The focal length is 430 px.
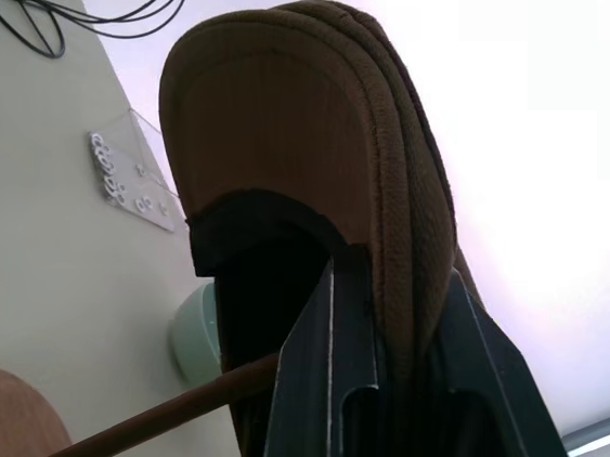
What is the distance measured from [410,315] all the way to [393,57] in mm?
48

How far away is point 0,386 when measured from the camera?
212mm

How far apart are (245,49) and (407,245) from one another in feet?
0.23

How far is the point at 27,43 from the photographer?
1.628ft

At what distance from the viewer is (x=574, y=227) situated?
0.73 meters

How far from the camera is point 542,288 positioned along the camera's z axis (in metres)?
0.76

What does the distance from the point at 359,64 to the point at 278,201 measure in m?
0.06

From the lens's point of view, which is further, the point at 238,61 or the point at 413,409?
the point at 238,61

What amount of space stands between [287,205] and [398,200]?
0.225 feet

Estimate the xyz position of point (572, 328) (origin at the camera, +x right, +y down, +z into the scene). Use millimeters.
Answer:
(493, 185, 767)

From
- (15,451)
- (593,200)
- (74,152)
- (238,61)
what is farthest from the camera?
(593,200)

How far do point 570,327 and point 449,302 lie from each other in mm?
861

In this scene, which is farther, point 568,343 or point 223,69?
point 568,343

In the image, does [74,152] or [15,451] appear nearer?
[15,451]

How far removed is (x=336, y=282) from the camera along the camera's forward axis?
0.07 metres

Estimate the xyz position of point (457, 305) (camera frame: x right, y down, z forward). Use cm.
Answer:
(2.3, 1.2, 6.3)

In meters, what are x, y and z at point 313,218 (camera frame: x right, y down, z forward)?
(0.003, -0.003, 0.120)

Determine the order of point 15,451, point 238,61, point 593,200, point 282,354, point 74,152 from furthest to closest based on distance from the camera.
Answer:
1. point 593,200
2. point 74,152
3. point 15,451
4. point 238,61
5. point 282,354

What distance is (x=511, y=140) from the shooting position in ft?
2.30

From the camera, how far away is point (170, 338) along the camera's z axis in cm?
44.9

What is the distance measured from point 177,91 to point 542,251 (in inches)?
30.29

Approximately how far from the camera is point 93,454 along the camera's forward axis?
0.369 feet

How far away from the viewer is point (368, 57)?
3.06 inches
